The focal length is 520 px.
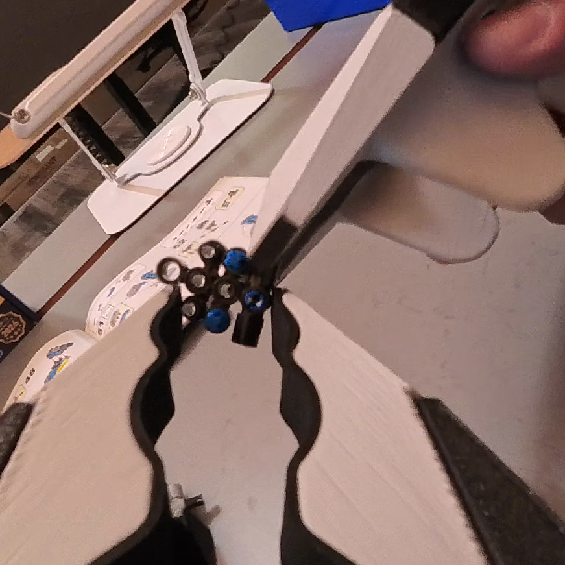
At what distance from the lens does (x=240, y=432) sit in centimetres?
25.8

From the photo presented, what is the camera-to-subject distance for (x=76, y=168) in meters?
3.64

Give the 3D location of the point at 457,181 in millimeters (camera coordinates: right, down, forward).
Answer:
(40, -22, 132)

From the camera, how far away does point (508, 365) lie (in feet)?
0.70

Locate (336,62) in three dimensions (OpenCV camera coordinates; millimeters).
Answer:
(44, -197, 516)

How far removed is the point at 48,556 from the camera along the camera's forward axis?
6.1 cm

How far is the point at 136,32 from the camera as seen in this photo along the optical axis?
44.9 centimetres

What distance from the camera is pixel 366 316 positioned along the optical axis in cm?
27.1

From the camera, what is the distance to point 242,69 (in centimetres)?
65.7

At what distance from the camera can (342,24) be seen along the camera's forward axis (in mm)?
574

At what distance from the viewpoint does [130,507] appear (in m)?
0.07
